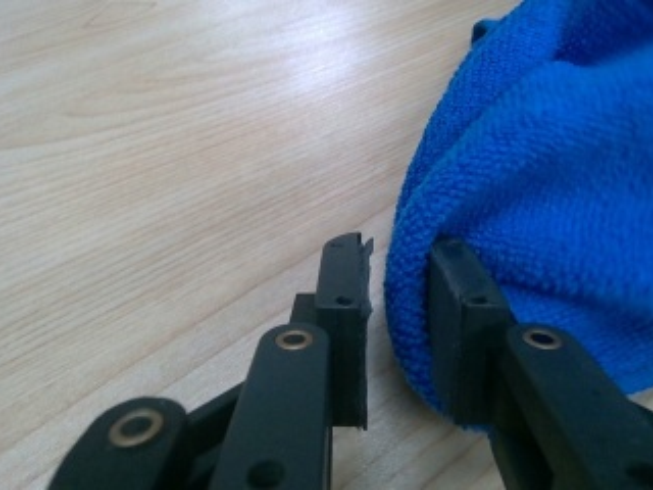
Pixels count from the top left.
> which one is more distant the blue microfibre cloth near (588, 205) or the surface at (141, 270)
Reply in plain English.
Ranking the blue microfibre cloth near (588, 205) and the surface at (141, 270) by depth, the farther comes out as the surface at (141, 270).
> What's the distance to the surface at (643, 317) from the camera position? (in inches) Reply in plain English.
The surface at (643, 317) lies at roughly 3.4 inches from the camera.
> Say whether the surface at (205, 274) sits closer to the lens than the surface at (509, 246) does. True or false?
False.
> Between the blue microfibre cloth near (588, 205) and the surface at (643, 317), how far is it? (in inches) Reply in plain English.
The Euclidean distance from the surface at (643, 317) to the blue microfibre cloth near (588, 205) measures 1.2 inches.
> Find the distance between the surface at (529, 290) and the surface at (205, 274). (in inches) Reply in plain English.
Between the surface at (529, 290) and the surface at (205, 274), the distance is 3.4 inches.
> Guess how far the surface at (145, 131) is from the lens. (in inches) Reply in plain English.
The depth of the surface at (145, 131) is 6.3 inches.
> For my depth test, please say which of the surface at (529, 290) and the surface at (133, 376) is the farther object. Reply in plain English.
Of the surface at (529, 290) and the surface at (133, 376), the one with the larger depth is the surface at (133, 376).
